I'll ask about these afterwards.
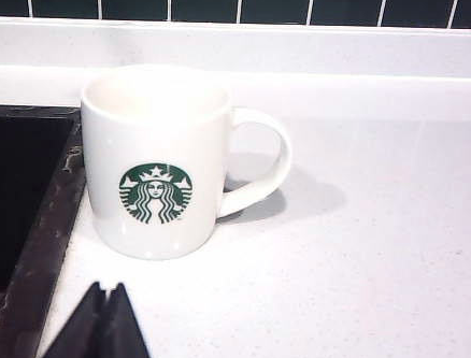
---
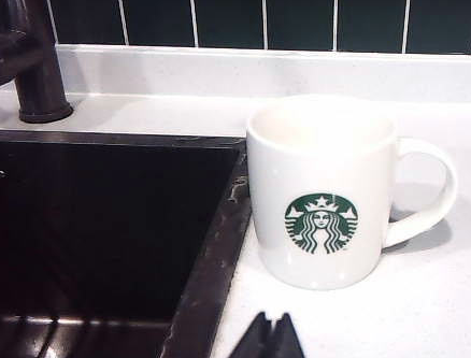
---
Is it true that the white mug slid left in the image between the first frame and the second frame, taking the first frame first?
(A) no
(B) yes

A

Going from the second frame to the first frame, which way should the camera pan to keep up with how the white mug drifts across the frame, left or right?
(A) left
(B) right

A

